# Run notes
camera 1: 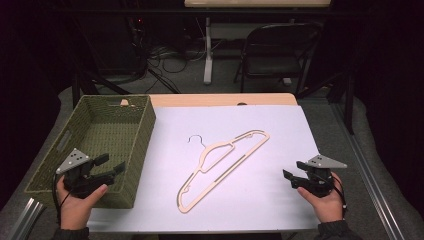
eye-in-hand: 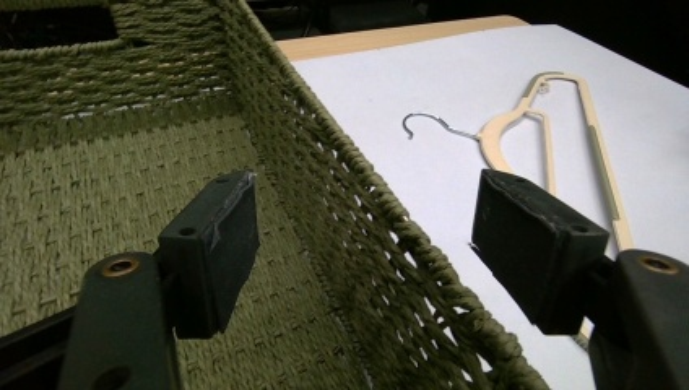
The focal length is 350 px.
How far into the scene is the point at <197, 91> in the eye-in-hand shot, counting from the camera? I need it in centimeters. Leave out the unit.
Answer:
35.4
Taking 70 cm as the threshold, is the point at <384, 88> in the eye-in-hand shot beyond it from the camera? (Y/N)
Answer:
N.
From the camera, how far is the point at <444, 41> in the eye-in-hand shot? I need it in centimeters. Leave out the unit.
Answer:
53.8
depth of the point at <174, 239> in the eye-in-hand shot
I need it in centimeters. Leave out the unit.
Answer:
7.0
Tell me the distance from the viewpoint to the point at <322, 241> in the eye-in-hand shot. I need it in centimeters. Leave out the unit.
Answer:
21.8
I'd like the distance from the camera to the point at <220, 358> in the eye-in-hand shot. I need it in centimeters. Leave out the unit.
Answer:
20.0
